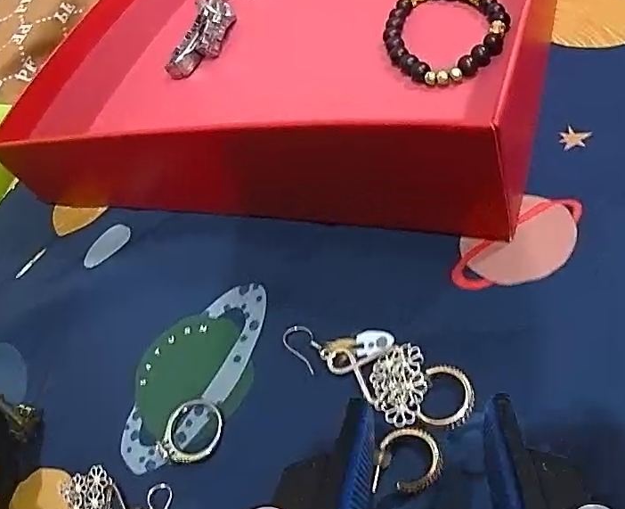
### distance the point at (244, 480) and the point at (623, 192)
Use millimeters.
145 mm

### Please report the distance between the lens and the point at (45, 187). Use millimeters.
250 mm

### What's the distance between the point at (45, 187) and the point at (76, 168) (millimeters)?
46 mm

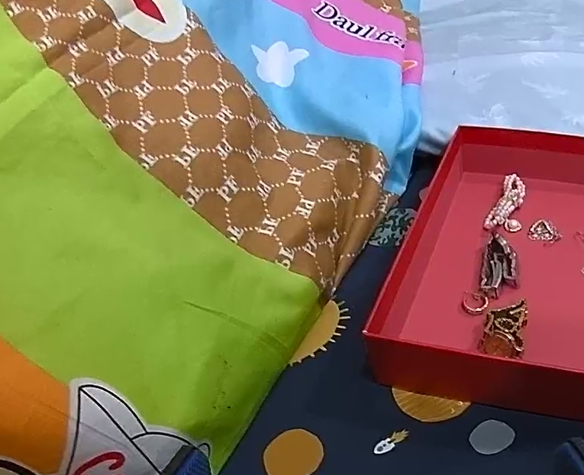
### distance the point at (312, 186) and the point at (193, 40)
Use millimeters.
157 mm

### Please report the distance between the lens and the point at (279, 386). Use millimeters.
288 mm

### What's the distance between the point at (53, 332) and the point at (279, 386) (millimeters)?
147 mm

